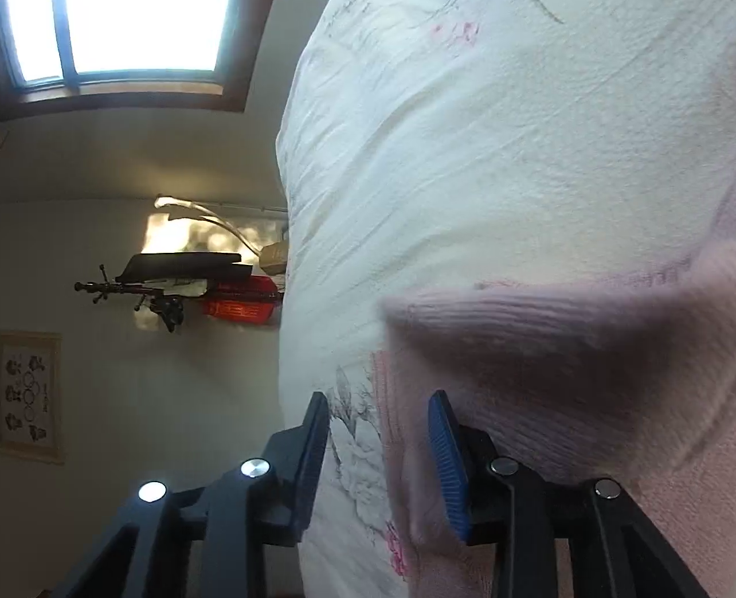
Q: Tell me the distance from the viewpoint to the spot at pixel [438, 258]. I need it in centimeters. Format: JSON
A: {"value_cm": 27.6}
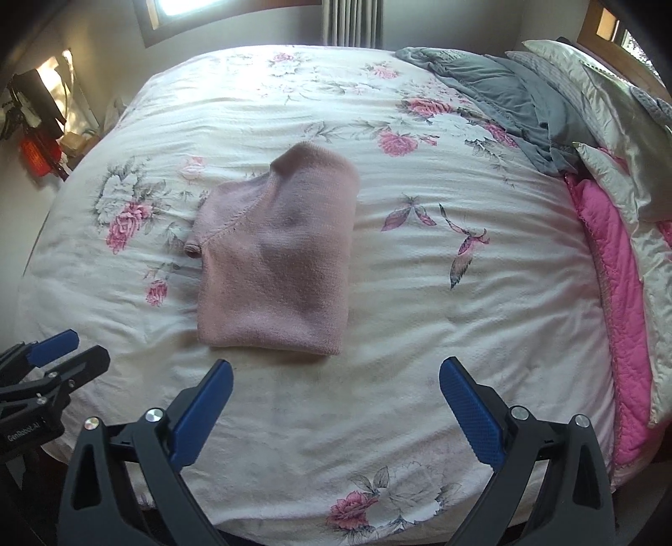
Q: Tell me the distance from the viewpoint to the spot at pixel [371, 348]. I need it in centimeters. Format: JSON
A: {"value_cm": 34.2}
